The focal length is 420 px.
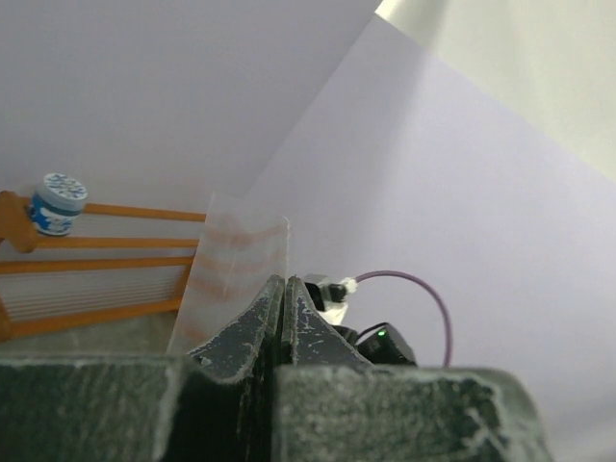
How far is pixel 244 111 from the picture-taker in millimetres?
873

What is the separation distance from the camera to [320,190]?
3.398ft

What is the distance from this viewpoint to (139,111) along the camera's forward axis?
679mm

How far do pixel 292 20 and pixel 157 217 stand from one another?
0.468 m

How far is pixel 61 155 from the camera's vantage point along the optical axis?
24.71 inches

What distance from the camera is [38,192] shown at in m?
0.568

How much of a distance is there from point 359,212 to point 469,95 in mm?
348

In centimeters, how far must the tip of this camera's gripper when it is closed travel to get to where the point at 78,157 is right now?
63.1

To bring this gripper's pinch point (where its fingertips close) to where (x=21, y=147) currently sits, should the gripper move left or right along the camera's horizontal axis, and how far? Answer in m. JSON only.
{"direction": "left", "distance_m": 0.394}

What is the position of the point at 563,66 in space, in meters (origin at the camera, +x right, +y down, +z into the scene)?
(0.531, -0.341, 0.862)

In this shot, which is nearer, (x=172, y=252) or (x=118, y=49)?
(x=118, y=49)

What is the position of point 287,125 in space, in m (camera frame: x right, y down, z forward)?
(-0.052, -0.261, 1.030)

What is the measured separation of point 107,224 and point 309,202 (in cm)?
47.6

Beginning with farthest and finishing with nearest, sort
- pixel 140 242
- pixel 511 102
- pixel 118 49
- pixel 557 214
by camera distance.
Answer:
pixel 511 102 → pixel 557 214 → pixel 140 242 → pixel 118 49

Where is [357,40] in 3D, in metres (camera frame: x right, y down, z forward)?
(0.117, -0.452, 0.988)

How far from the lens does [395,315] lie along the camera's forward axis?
96.8cm

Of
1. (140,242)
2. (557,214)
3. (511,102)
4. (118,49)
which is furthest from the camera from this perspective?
(511,102)

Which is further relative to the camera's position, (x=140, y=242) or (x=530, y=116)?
(x=530, y=116)

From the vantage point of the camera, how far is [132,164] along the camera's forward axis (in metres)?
0.745

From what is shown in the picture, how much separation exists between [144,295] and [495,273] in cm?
81.7

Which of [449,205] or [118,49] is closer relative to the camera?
[118,49]

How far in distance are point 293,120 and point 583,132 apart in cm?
63.4

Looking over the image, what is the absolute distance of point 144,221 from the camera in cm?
83.9

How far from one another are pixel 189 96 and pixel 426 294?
644 millimetres

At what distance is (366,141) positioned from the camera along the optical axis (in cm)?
98.5

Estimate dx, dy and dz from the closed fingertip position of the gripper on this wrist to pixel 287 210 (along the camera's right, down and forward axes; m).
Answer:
(-0.046, -0.072, 0.927)

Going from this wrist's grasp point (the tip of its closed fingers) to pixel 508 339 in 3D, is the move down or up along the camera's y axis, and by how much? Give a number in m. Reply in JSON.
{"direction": "down", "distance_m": 0.209}
